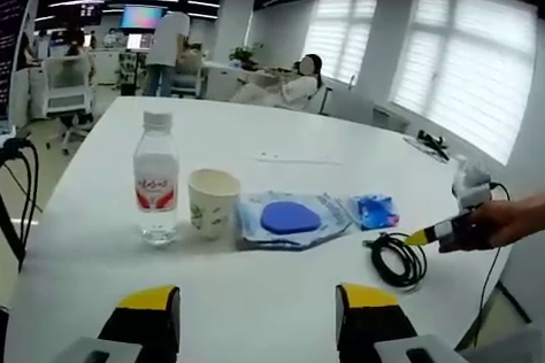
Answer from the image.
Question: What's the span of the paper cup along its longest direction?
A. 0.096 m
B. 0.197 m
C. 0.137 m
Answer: A

